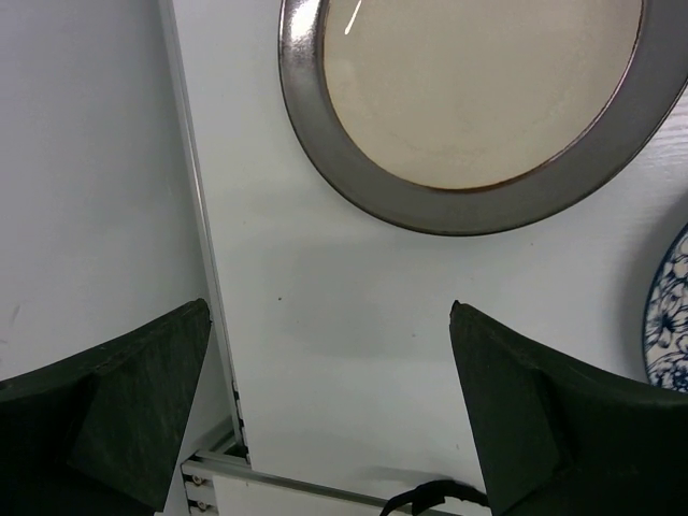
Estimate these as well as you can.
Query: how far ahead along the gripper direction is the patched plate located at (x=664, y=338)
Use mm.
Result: 30 mm
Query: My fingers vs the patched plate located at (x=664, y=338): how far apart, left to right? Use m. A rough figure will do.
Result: right by 0.18 m
